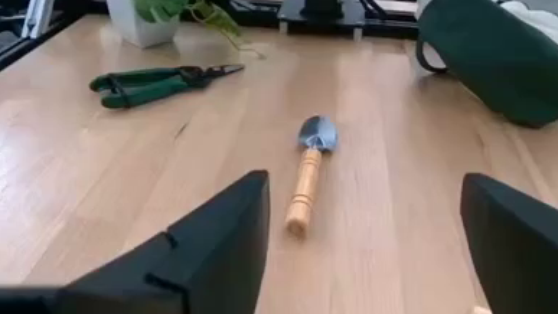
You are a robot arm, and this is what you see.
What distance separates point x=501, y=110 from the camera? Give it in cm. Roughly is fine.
47

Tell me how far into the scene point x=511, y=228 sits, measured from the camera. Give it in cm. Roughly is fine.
8

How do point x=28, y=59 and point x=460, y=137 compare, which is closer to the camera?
point x=460, y=137

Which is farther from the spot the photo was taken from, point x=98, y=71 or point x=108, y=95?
point x=98, y=71

